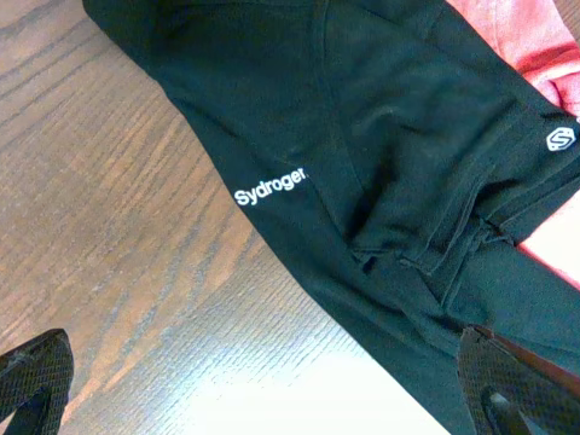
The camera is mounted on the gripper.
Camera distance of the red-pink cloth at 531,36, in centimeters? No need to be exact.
Depth: 31 centimeters.

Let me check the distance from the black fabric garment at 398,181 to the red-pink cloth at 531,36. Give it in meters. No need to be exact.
Looks like 0.16 meters.

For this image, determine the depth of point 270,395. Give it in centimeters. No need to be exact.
Maybe 31 centimeters.

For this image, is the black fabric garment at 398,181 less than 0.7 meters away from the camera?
Yes.

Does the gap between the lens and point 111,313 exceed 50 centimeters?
No.

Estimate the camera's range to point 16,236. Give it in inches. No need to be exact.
Its depth is about 11 inches.

